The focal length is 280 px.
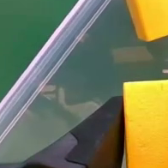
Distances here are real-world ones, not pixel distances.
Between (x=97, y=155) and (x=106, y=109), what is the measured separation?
28 millimetres

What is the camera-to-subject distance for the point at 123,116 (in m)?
0.093

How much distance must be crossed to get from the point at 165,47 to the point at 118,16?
0.105 feet

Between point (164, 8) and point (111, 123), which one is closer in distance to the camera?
point (111, 123)

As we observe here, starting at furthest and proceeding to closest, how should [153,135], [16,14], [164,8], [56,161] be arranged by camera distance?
[16,14] > [164,8] > [153,135] > [56,161]

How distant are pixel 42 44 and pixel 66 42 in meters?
0.013

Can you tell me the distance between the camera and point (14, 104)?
0.162 m

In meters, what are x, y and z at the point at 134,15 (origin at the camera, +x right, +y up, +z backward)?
(0.023, 0.032, -0.126)

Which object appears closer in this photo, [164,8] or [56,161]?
[56,161]

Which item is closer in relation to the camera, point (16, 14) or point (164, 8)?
point (164, 8)

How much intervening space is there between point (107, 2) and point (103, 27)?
14 mm

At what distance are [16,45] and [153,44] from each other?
0.242 ft

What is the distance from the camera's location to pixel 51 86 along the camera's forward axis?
15.8 cm

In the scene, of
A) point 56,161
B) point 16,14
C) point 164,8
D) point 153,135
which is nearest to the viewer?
point 56,161

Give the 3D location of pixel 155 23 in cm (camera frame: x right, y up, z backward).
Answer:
(3.1, 2.6, -11.6)

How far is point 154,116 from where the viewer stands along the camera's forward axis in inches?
3.48

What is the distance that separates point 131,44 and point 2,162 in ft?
0.318

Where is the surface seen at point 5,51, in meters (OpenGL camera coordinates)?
(-0.040, 0.017, -0.157)

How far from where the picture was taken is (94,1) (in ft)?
0.481

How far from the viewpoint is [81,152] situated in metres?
0.066

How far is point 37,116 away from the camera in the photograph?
16.3 cm

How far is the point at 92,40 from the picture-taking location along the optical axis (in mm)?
152

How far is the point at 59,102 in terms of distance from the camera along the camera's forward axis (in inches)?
6.32
